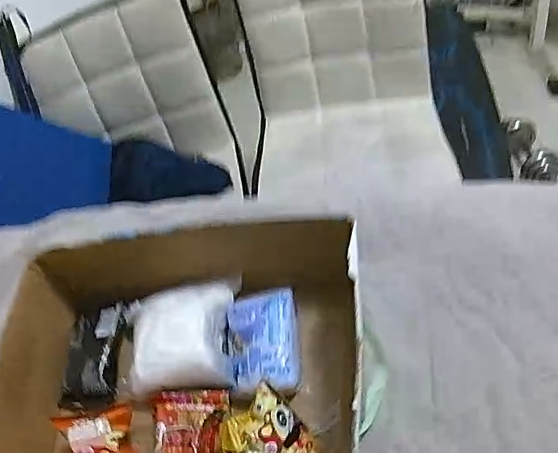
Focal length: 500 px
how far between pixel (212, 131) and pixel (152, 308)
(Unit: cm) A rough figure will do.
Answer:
The direct distance between pixel (212, 131) and pixel (152, 308) works out to 73 centimeters.
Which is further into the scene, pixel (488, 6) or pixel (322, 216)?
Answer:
Between pixel (488, 6) and pixel (322, 216), the one lying at greater depth is pixel (488, 6).
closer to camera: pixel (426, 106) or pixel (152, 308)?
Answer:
Between pixel (426, 106) and pixel (152, 308), the one more in the foreground is pixel (152, 308).
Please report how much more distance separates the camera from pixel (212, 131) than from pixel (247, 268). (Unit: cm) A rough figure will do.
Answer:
Relative to the camera, pixel (212, 131) is deeper than pixel (247, 268) by 64 centimeters.
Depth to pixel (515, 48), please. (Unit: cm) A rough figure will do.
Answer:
In camera coordinates, pixel (515, 48) has a depth of 199 centimeters.
